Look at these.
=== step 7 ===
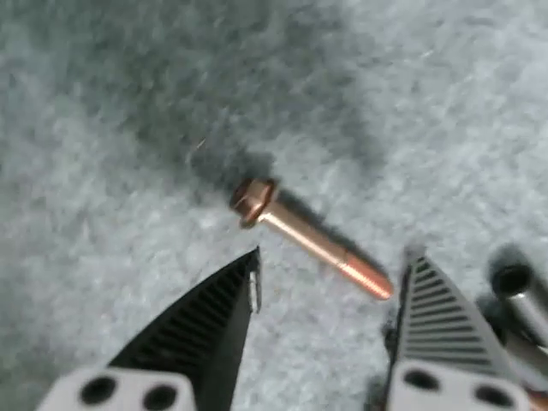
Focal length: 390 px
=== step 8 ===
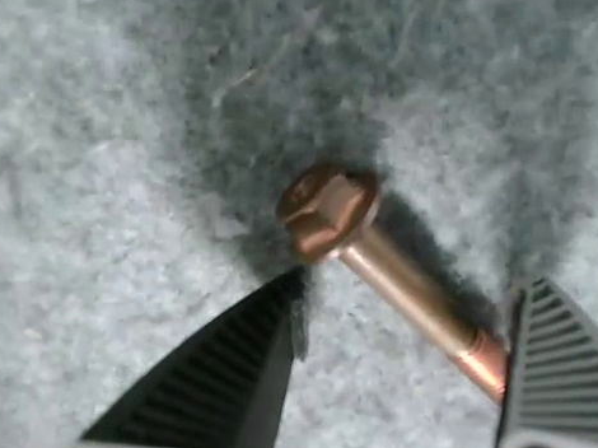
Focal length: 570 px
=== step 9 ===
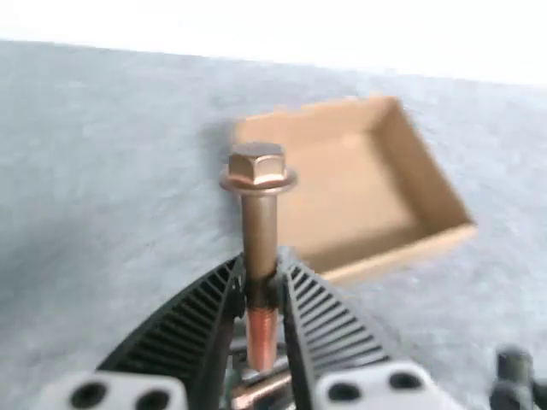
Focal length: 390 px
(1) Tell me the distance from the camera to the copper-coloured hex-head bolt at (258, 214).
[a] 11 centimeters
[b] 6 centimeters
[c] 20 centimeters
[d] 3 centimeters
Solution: a
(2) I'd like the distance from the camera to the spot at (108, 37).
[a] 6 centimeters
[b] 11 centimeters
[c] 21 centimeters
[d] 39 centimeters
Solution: d
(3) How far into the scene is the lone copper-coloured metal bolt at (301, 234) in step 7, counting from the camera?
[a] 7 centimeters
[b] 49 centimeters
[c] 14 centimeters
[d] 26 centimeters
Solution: c
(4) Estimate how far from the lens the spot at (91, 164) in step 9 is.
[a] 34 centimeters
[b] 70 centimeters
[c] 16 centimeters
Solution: a
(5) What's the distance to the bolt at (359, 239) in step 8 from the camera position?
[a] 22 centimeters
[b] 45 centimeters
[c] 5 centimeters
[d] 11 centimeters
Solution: d
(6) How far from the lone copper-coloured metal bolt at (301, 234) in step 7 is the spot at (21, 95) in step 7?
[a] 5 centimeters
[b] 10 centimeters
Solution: b
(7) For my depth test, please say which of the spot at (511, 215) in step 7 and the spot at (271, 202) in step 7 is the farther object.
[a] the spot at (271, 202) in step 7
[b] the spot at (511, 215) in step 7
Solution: b
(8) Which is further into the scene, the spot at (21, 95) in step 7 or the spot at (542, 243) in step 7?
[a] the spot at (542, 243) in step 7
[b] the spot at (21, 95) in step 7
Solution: a
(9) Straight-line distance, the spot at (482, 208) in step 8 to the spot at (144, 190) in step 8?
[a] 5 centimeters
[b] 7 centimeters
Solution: b
